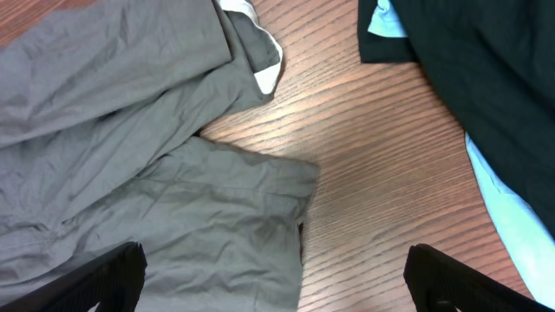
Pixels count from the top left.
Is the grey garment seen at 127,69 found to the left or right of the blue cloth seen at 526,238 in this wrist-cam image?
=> left
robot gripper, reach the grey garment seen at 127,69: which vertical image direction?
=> up
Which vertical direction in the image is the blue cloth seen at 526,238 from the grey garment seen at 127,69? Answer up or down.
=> down
